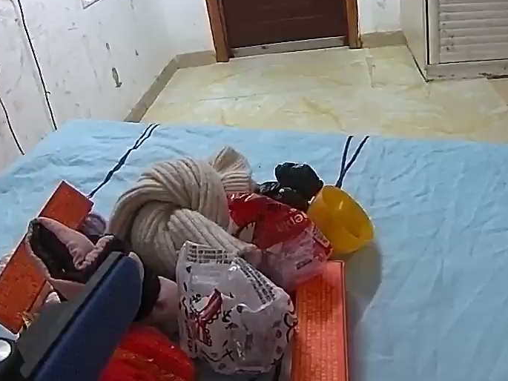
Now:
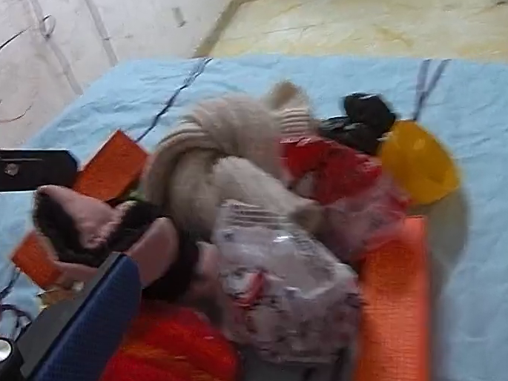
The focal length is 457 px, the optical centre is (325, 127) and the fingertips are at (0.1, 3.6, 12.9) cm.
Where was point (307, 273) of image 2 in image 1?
[254, 294]
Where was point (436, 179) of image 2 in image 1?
[354, 233]
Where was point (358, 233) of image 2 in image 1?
[290, 271]
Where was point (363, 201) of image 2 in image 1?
[295, 245]
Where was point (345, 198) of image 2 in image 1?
[280, 243]
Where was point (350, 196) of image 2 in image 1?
[284, 242]
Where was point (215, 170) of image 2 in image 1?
[172, 219]
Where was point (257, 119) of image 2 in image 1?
[208, 179]
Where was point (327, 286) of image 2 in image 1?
[270, 303]
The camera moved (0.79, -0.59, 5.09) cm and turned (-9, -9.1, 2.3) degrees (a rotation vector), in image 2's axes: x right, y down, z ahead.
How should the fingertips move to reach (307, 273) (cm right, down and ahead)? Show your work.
Match in image 1: (254, 294)
Lens distortion: too large to triangulate
Depth by eye ≈ 14.9 cm
Right of the camera = (x − centre x) × depth / focal length = (307 − 325) × 14.9 / 457 = -0.6 cm
Down from the camera = (y − centre y) × depth / focal length = (273 − 127) × 14.9 / 457 = 4.8 cm
Offset = (right, down, depth) − fingertips = (-0.6, 4.8, 14.9) − (0.1, 3.6, 12.9) = (-0.7, 1.2, 2.0) cm
Between the fingers? no
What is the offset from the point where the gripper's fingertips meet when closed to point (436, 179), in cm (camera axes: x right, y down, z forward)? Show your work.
Match in image 1: (354, 233)
Lens distortion: too large to triangulate
Depth by eye ≈ 21.1 cm
Right of the camera ≈ 5.3 cm
Down from the camera ≈ 2.4 cm
Offset = (right, down, depth) − fingertips = (5.3, 2.4, 21.1) − (0.1, 3.6, 12.9) = (5.2, -1.2, 8.2) cm
Between the fingers? no
